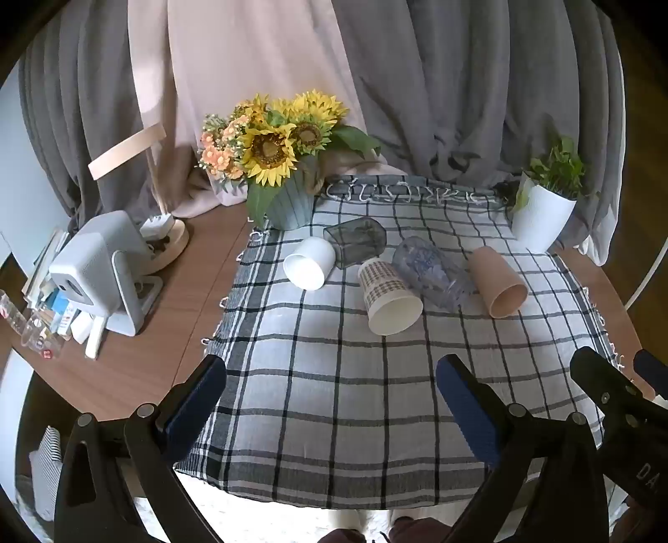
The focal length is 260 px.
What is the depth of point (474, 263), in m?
0.371
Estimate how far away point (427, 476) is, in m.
0.207
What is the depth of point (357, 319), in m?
0.360
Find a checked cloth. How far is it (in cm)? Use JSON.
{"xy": [325, 376], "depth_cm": 30.5}
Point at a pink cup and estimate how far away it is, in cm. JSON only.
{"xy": [496, 282], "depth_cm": 31.5}
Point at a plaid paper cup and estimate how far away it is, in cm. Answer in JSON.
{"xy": [388, 295], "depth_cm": 30.2}
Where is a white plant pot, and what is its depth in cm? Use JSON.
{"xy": [540, 217], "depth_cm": 38.2}
